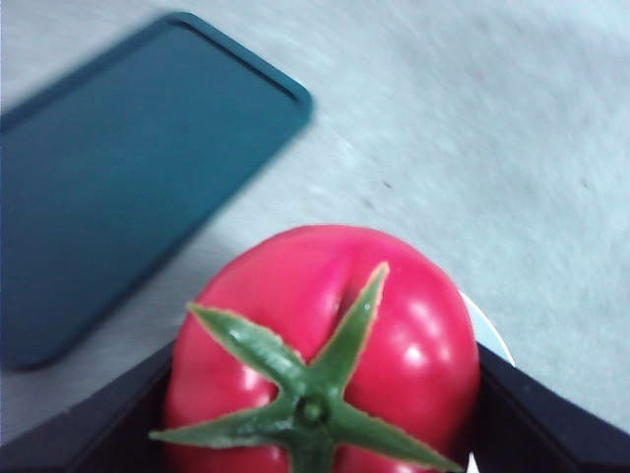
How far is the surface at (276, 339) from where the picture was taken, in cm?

Estimated at 9.2 centimetres.

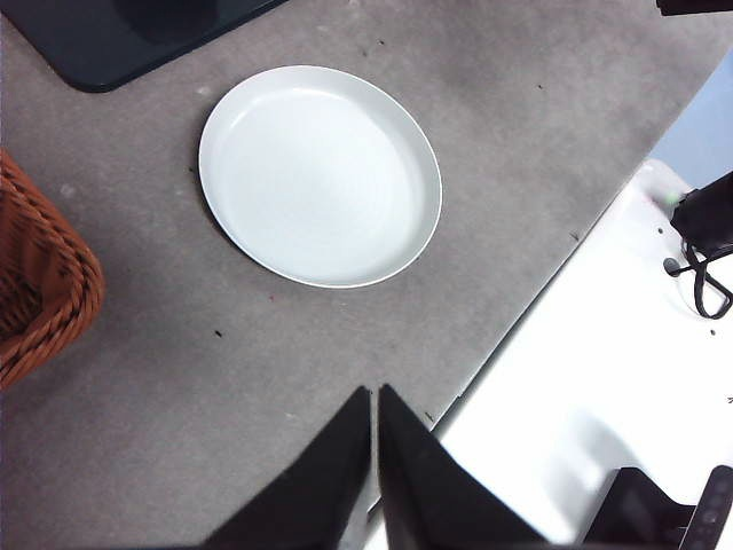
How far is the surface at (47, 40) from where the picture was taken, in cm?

Estimated at 36.9 centimetres.

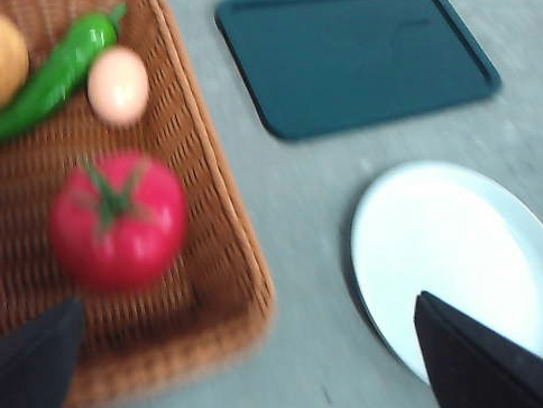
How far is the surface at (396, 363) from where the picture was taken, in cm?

Estimated at 37.0 centimetres.

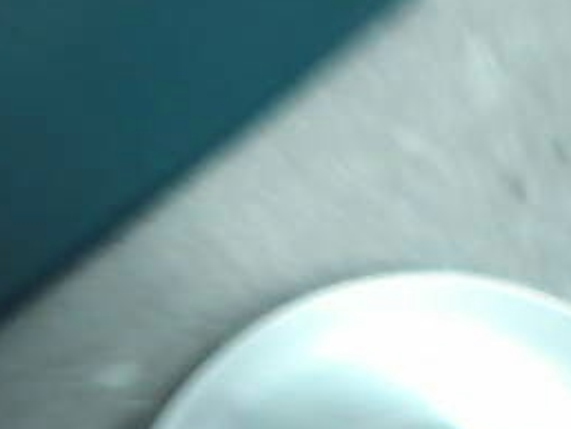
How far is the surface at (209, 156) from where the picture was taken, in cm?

Estimated at 33.4 centimetres.

